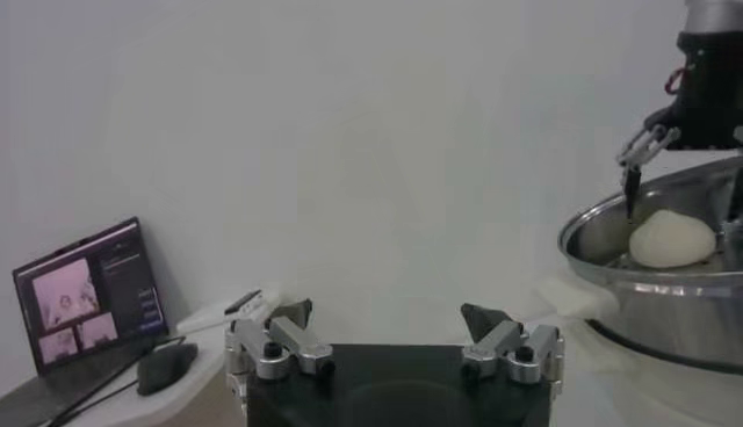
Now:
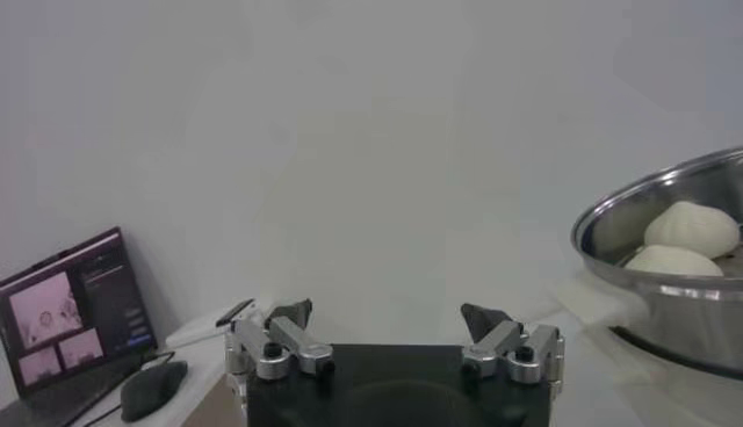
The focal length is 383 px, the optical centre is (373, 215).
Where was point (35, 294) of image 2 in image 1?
[56, 278]
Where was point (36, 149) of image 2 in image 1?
[64, 141]
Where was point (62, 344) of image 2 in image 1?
[79, 326]
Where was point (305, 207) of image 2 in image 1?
[313, 205]
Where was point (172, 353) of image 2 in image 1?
[183, 337]
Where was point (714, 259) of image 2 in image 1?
[692, 264]
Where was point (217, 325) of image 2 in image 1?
[226, 313]
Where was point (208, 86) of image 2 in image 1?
[226, 88]
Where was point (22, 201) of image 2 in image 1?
[48, 190]
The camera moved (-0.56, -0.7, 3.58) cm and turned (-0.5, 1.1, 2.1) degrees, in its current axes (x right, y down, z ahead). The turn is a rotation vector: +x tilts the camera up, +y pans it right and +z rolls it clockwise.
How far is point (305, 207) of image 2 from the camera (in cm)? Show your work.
Match in image 1: (313, 205)
Lens distortion: small
With the camera's turn undone = (313, 205) rotated by (0.5, -1.1, -2.1) degrees = (305, 204)
Shift in y = 204 − 207 = -3 px, too small to triangulate
Depth ≈ 69.4 cm
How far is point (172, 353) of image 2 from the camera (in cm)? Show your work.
Match in image 1: (183, 337)
Lens distortion: small
With the camera's turn undone = (183, 337) rotated by (0.5, -1.1, -2.1) degrees = (179, 342)
Shift in y = 342 − 353 = -11 px
Pixels from centre = 342 − 215 = 127 px
Depth = (focal length × move down − pixels from centre × move ahead) / shift = (383 × (-0.7) − 127 × 3.58) / (-11) = (-268.1 − 454.66) / (-11) = -722.76 / (-11) = 65.7 cm
